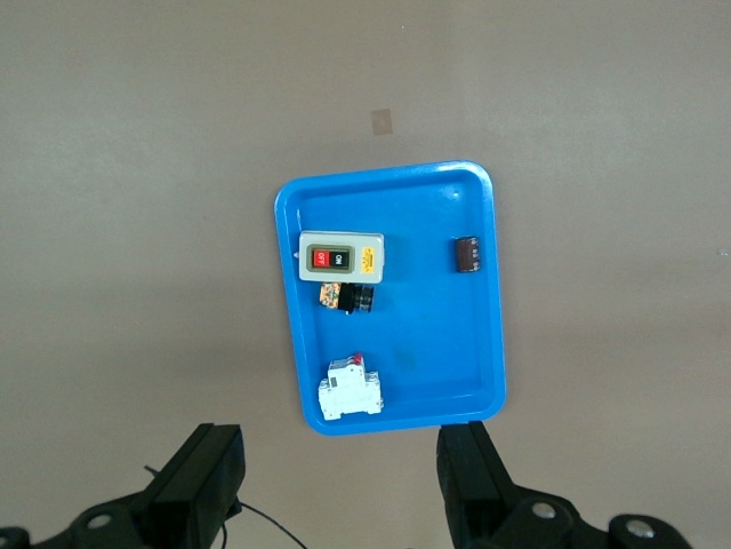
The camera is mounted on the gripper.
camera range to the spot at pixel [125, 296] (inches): 22.8
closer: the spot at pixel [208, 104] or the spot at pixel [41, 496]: spot at pixel [208, 104]
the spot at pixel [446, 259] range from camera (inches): 22.3
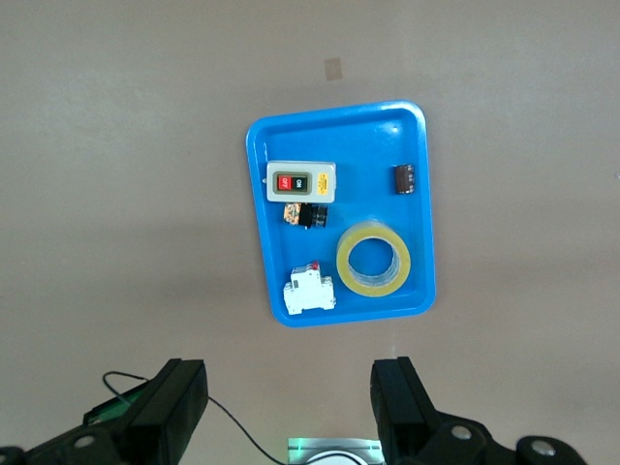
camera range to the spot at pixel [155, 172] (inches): 23.3
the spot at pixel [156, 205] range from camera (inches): 23.8
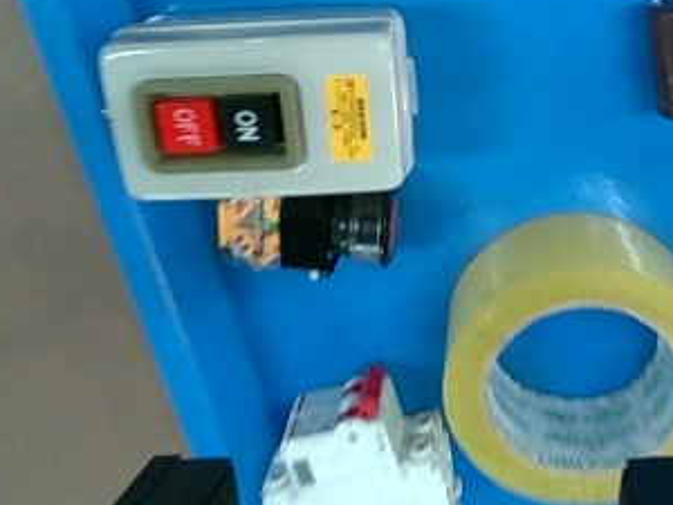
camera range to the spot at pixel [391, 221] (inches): 13.2
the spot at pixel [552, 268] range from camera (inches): 12.3
